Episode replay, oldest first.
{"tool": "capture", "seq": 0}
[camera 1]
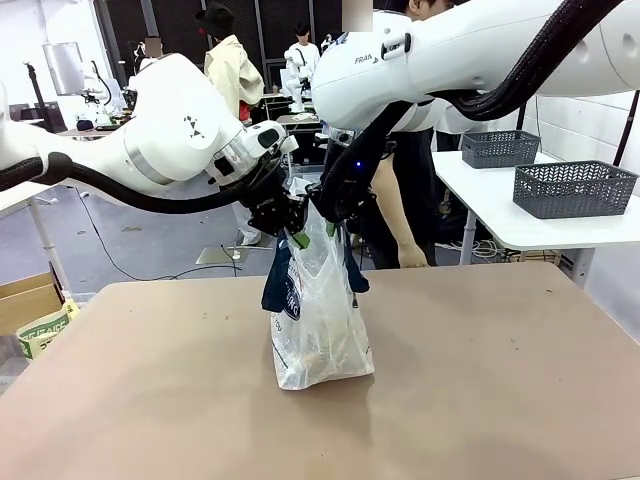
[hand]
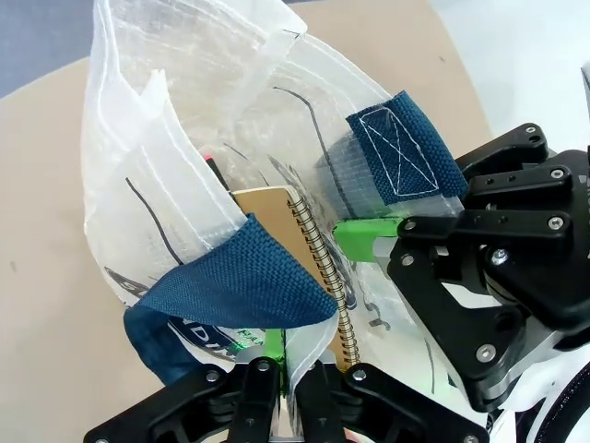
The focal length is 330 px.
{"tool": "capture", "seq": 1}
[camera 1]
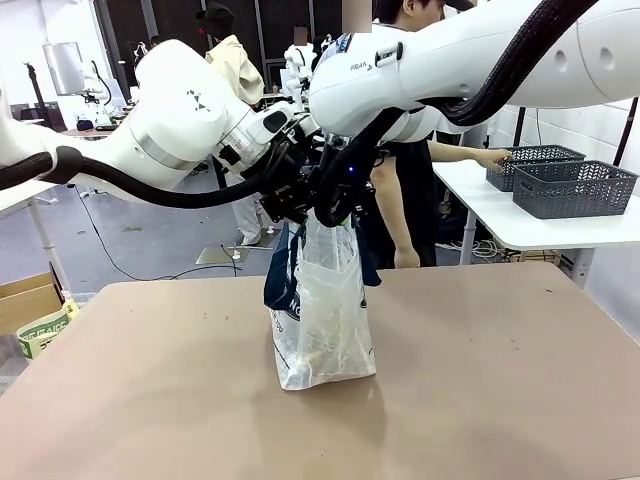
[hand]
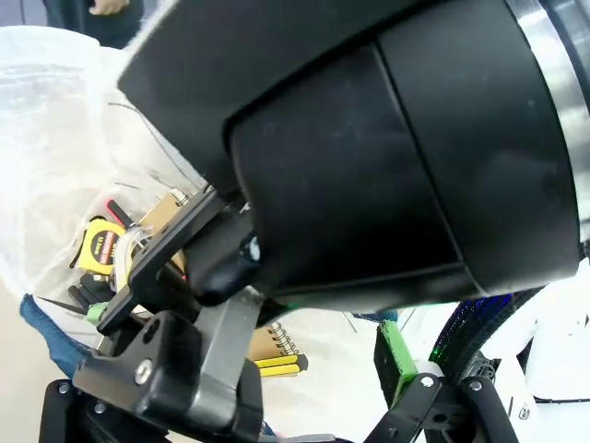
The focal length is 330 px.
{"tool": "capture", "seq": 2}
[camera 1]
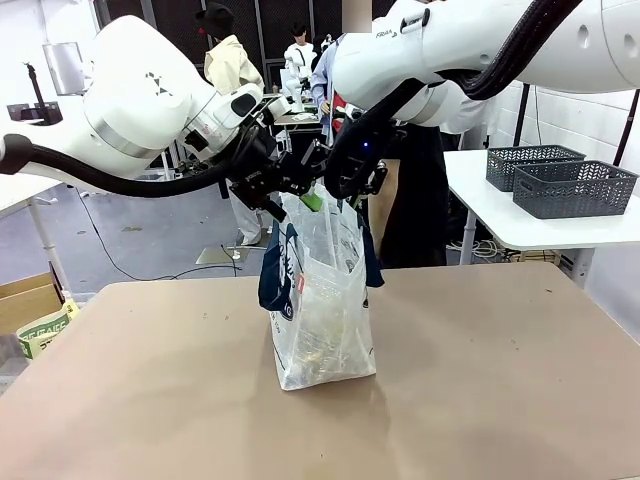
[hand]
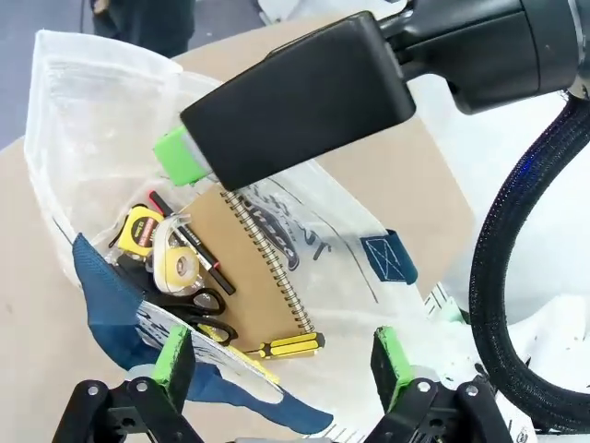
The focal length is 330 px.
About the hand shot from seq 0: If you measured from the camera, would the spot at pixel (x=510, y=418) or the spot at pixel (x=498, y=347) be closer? The spot at pixel (x=498, y=347)
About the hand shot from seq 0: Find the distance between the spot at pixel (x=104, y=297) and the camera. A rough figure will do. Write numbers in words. Thirty-two centimetres
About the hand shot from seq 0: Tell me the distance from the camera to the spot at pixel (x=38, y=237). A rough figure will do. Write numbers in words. Thirty centimetres
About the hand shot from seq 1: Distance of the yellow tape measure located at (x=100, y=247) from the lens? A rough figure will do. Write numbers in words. Thirty-four centimetres
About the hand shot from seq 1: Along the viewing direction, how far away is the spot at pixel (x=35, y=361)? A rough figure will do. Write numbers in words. Twenty-nine centimetres
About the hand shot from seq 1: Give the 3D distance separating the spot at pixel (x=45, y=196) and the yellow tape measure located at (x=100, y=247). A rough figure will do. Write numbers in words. Ten centimetres
